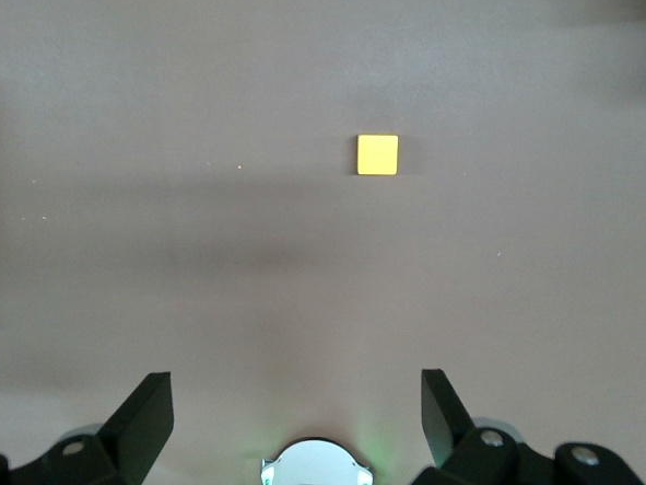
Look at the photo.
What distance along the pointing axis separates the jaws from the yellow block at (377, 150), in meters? about 0.395 meters
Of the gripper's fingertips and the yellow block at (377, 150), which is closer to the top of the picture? the yellow block at (377, 150)
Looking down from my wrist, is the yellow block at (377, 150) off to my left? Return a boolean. false
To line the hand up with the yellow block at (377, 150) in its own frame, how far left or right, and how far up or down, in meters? right 0.082 meters, up 0.109 meters
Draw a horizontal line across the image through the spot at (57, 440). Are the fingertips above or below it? above
